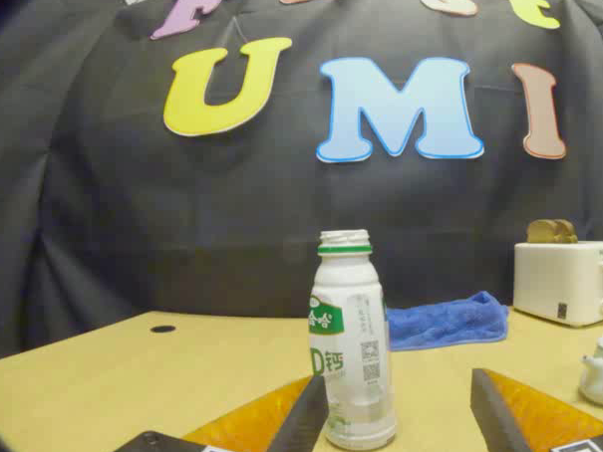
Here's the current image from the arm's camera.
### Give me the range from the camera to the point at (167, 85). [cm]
around 81.1cm

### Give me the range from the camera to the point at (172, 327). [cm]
around 66.6cm

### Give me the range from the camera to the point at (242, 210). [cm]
around 71.6cm

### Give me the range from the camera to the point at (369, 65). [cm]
around 67.7cm

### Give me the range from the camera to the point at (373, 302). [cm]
around 21.6cm

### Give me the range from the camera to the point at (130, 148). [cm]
around 81.5cm

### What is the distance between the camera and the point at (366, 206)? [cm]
around 65.7cm

